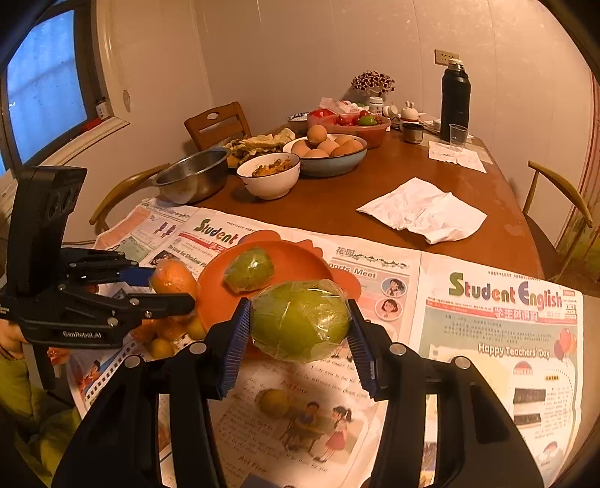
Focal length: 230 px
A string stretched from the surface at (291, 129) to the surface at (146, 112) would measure 827mm.
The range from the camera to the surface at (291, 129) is 732mm.
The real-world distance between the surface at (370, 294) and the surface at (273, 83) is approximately 1253mm.
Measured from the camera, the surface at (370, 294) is 227mm away.
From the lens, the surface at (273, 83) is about 1022mm away.
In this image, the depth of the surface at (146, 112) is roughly 849mm.
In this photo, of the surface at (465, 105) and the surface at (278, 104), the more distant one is the surface at (278, 104).
